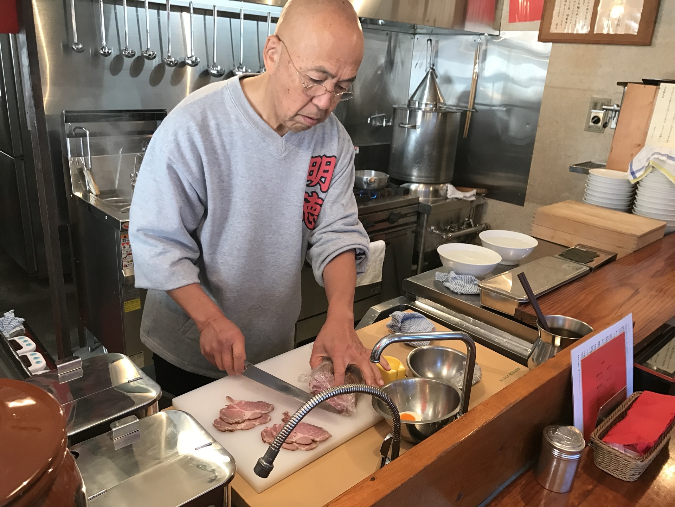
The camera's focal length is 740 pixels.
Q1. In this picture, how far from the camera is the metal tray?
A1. 2.01 m

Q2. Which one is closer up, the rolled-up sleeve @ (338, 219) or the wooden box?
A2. the rolled-up sleeve

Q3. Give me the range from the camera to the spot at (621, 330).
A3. 1.54 m

